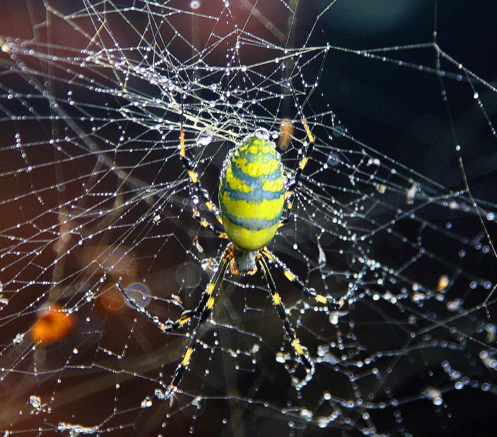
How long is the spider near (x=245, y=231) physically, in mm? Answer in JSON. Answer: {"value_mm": 62}
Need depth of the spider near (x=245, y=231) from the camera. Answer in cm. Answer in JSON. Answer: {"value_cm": 9.2}
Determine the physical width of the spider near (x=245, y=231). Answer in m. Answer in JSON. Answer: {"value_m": 0.032}
